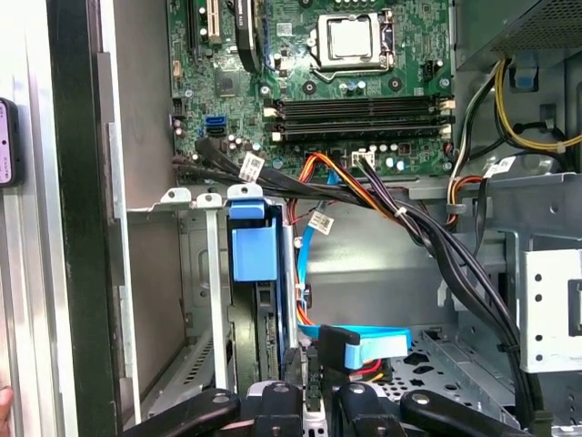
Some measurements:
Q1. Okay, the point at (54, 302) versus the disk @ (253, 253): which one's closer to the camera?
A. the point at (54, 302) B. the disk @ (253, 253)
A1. B

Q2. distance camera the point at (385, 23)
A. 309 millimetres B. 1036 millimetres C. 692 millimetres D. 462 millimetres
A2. A

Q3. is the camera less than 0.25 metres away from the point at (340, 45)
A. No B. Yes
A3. A

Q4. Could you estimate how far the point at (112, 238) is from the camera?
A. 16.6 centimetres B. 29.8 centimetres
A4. A

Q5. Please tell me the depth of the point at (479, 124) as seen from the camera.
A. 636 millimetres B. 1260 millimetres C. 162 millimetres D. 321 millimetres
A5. D

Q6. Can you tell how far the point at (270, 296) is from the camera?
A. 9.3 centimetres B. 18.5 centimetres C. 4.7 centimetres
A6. B

